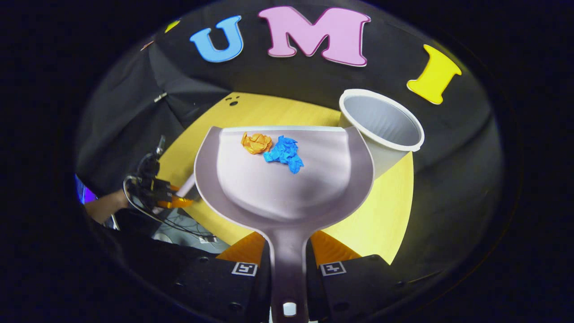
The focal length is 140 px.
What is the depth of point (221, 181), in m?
0.160
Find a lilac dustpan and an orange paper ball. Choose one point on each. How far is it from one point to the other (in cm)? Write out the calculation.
Lilac dustpan: at (287, 188), depth ≈ 16.4 cm
Orange paper ball: at (257, 142), depth ≈ 17.4 cm
Offset across the image ≈ 7.3 cm
Depth offset = 17.4 - 16.4 = 1.0 cm
Distance = √(offset across the image² + depth offset²) = √(7.3² + 1.0²) = 7.4 cm
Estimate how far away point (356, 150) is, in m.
0.164
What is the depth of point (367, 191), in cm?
12.1
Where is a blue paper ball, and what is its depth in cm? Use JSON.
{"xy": [284, 153], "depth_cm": 17.1}
